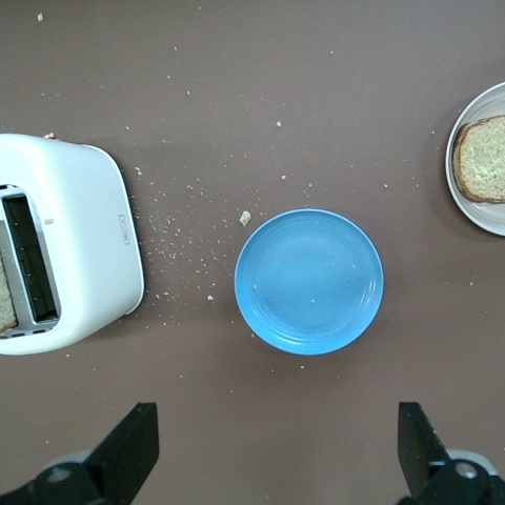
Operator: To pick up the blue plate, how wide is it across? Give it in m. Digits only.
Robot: 0.197
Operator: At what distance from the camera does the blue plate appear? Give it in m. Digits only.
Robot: 0.558
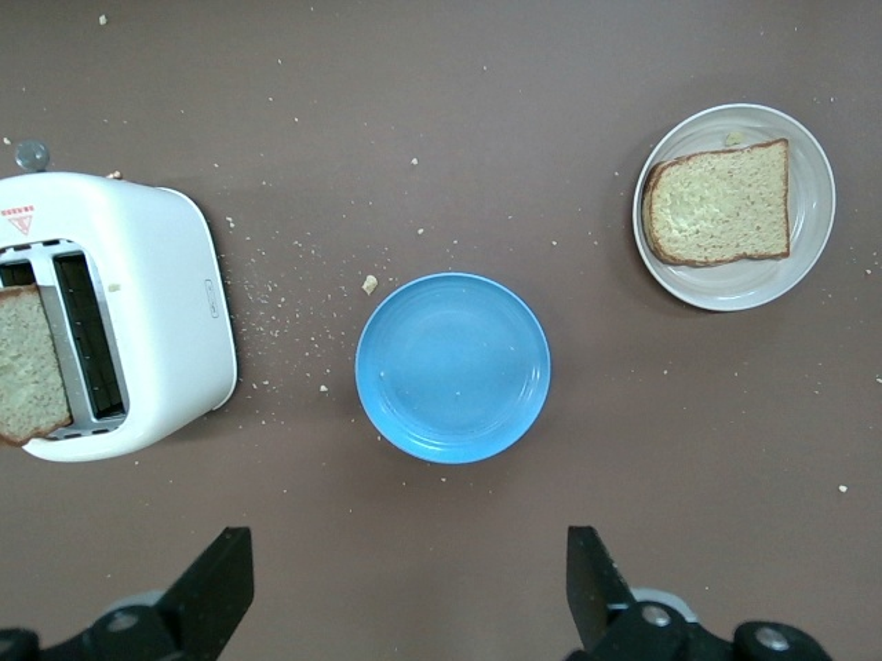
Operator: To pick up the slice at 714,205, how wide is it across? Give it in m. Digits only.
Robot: 0.141
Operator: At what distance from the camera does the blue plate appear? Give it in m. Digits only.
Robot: 0.558
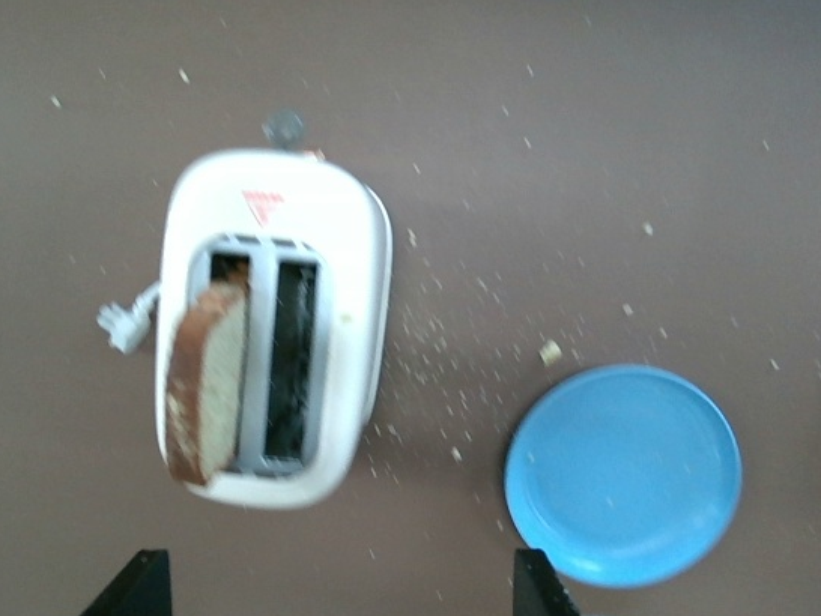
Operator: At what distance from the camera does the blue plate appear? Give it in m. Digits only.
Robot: 0.513
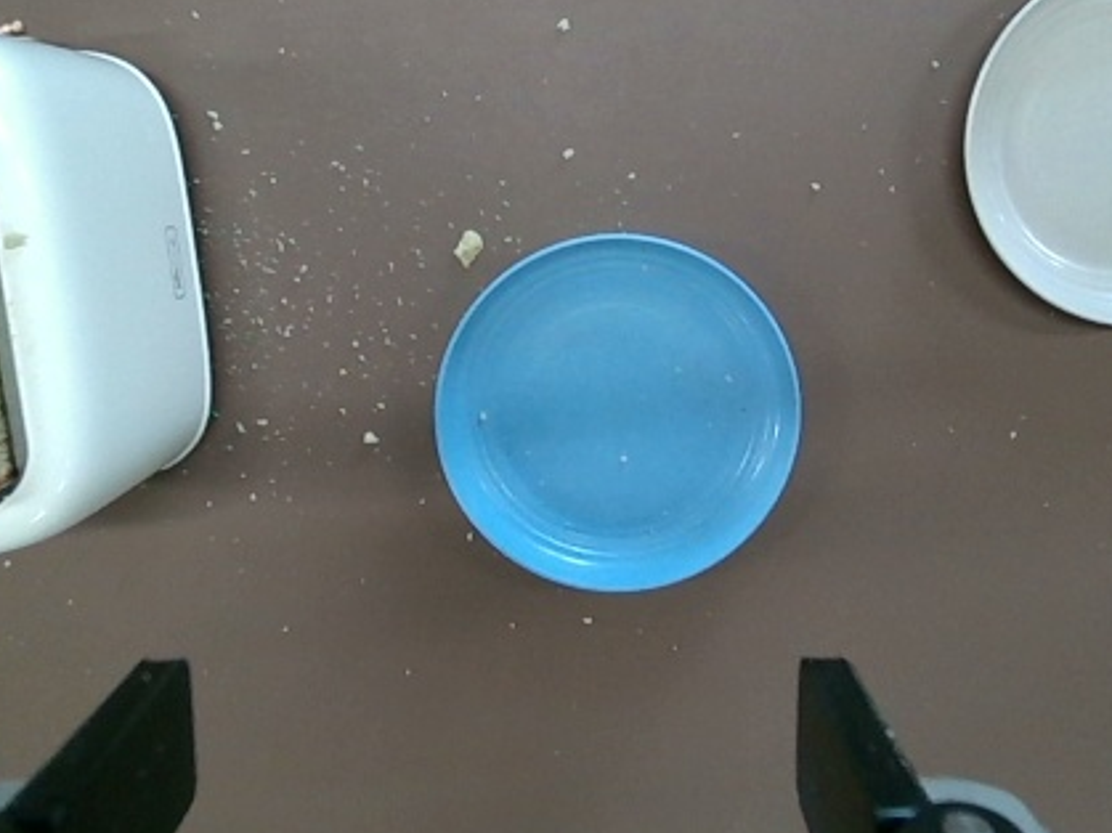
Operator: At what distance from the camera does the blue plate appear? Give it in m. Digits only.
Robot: 0.573
